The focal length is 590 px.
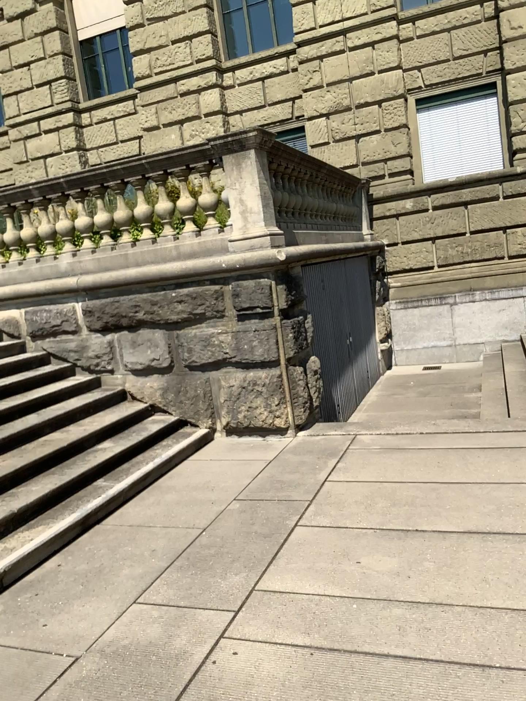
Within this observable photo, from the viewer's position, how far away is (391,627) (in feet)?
8.29

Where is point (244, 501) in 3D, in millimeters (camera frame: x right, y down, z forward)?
(-127, 1126, 4168)

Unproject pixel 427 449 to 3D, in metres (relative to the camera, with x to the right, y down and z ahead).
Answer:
(1.35, 0.87, 4.77)

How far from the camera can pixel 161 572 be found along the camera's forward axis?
3.29m

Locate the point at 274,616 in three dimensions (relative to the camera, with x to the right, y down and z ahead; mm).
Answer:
(57, 1269, 2721)

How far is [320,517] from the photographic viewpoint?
3736 millimetres

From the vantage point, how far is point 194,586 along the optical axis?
10.2ft

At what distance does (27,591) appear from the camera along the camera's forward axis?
3301 mm

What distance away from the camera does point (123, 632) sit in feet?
9.07

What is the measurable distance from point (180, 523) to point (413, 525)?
4.99 feet

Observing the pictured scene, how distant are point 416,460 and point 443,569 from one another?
5.48ft

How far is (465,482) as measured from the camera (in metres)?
4.01

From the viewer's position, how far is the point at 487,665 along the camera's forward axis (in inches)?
87.4

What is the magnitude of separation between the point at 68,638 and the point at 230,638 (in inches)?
31.5

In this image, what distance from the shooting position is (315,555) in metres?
3.24
